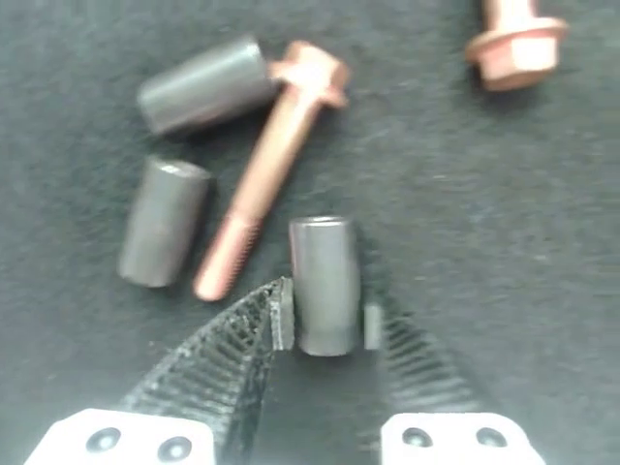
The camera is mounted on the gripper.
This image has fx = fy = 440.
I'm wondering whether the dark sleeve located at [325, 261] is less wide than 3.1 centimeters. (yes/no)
Yes.
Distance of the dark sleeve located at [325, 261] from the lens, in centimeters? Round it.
12 centimeters.
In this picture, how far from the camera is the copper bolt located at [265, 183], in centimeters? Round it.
13 centimeters.
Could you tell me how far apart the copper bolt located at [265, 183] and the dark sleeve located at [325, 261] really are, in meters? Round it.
0.03 meters.
